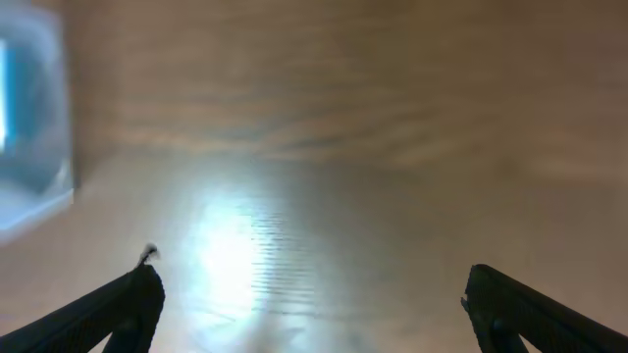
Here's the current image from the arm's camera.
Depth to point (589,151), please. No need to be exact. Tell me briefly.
27 centimetres.

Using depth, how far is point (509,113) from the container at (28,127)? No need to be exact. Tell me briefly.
Looks like 41 centimetres.

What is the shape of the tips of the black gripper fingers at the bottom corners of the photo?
Tapered, with rounded ends

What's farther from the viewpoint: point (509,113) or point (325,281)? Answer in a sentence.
It's point (325,281).

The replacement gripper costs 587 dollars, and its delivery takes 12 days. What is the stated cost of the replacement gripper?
The replacement gripper costs 587 dollars.

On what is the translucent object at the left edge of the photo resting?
The translucent object is resting on a brown wooden surface.

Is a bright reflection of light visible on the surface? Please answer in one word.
Yes

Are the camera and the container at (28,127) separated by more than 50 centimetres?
No

